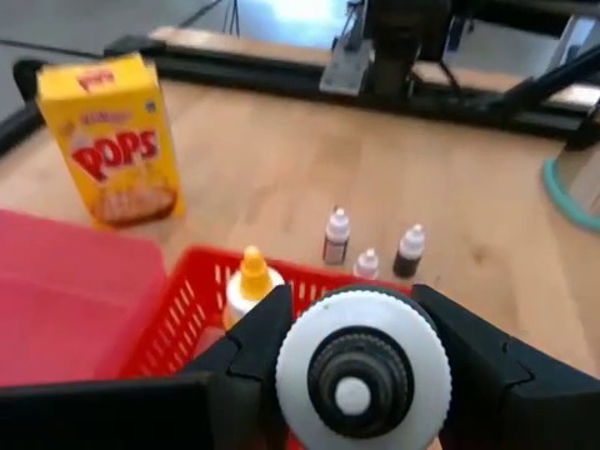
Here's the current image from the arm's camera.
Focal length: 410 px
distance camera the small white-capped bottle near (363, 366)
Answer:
Somewhere near 6 cm.
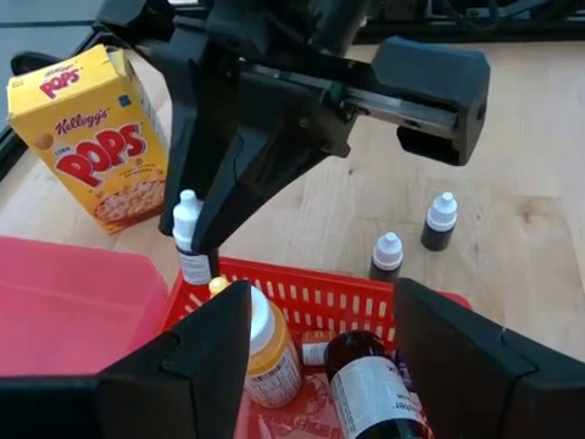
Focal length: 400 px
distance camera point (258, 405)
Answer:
Somewhere near 22 cm.
